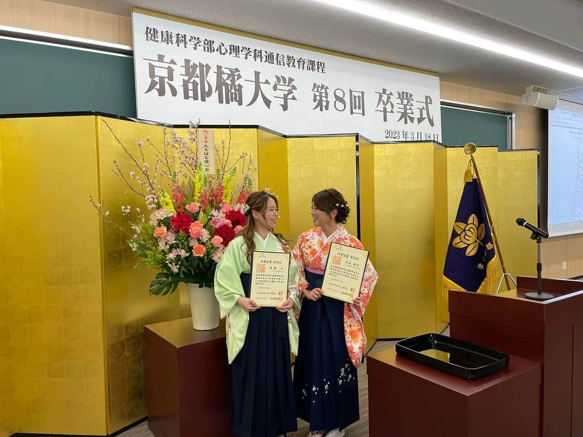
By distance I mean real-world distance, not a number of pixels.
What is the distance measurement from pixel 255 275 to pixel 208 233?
350 mm

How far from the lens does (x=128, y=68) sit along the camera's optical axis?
3.47m

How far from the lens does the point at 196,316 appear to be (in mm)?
2449

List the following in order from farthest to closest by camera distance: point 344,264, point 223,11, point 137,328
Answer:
point 223,11, point 137,328, point 344,264

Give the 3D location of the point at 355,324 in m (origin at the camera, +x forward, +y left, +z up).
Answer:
(2.38, -0.36, -0.60)

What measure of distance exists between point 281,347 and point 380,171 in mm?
2385

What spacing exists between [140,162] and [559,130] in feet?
22.6

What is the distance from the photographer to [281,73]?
13.3 ft

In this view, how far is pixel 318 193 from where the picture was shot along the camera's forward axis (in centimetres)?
239

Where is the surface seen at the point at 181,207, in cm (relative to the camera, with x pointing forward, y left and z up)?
(234, 61, 6)

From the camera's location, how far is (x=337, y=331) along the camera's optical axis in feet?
7.70

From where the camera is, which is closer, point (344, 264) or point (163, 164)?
point (344, 264)

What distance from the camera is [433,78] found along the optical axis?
528 cm

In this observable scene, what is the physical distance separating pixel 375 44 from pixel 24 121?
3270mm

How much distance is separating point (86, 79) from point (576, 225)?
302 inches

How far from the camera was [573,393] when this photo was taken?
1.94 m

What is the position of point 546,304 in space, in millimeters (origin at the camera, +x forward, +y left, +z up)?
(1805, -1099, -369)

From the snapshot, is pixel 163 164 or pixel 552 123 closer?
pixel 163 164

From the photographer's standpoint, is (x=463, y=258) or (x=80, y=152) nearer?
(x=80, y=152)

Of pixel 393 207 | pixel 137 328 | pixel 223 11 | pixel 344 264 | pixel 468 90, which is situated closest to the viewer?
pixel 344 264

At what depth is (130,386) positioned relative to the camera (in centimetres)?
267

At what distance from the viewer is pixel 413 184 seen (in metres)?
4.11

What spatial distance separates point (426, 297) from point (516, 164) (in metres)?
2.29
